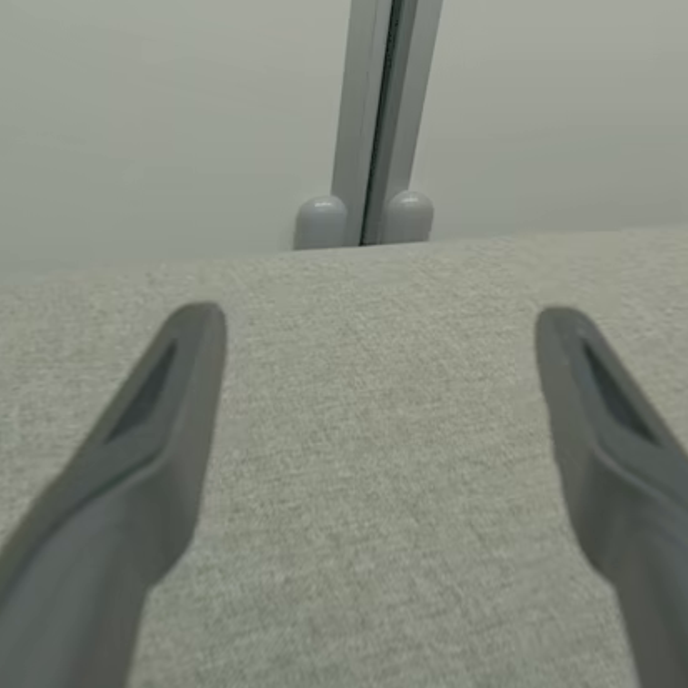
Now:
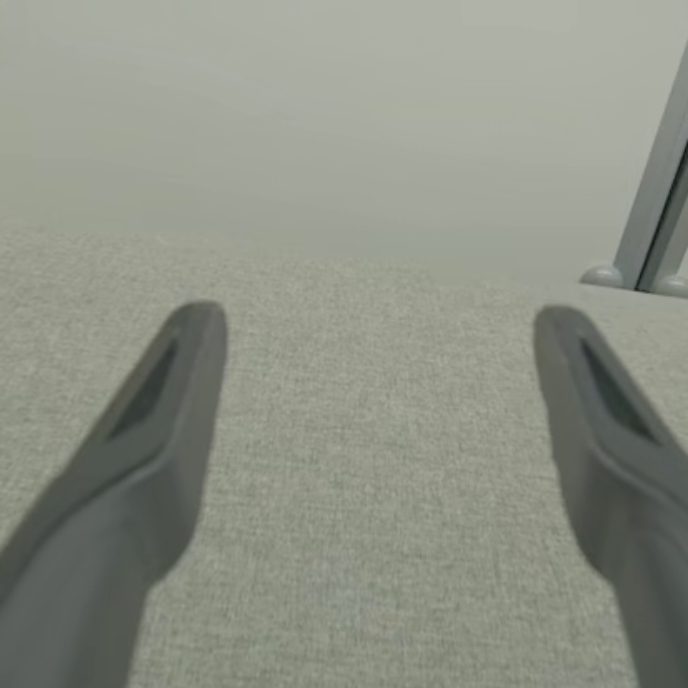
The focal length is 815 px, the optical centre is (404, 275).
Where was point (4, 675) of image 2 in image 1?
on the gripper
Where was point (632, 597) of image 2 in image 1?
on the gripper
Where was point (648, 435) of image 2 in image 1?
on the gripper
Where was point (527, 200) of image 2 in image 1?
[200, 132]
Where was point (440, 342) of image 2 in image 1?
out of view
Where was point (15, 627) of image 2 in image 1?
on the gripper
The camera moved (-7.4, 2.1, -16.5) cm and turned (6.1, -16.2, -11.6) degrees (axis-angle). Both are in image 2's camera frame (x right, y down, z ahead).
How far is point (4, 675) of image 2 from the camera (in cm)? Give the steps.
Same point in image 1: it moves with the camera, so can't triangulate
Estimated depth ≈ 6.1 cm
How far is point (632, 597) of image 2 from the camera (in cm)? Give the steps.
Same point in image 1: it moves with the camera, so can't triangulate
Estimated depth ≈ 7.4 cm
